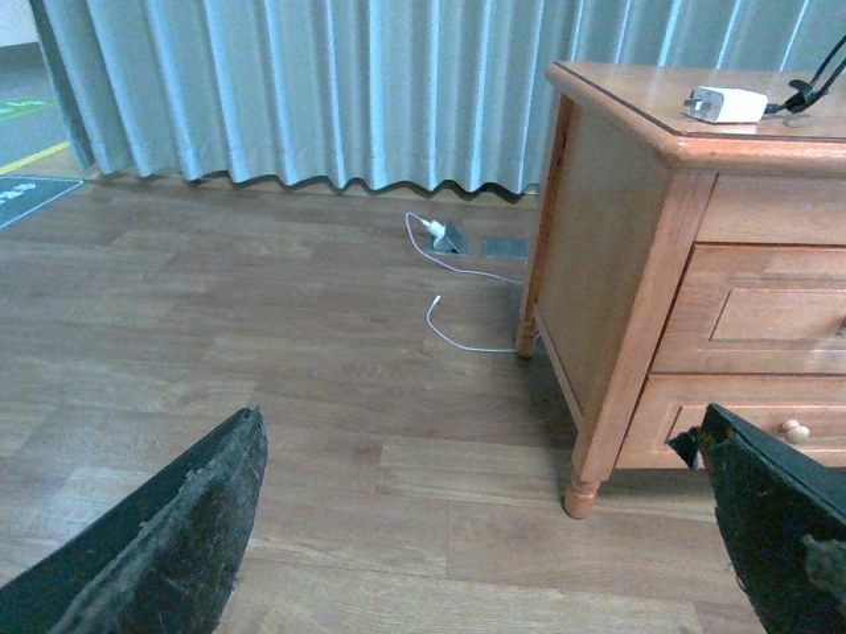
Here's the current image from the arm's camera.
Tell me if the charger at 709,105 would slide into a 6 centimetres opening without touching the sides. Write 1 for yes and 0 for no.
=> 1
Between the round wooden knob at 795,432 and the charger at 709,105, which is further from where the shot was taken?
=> the round wooden knob
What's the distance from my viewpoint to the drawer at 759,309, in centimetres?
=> 51.0 centimetres
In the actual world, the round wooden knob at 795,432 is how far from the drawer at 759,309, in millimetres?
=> 179 millimetres
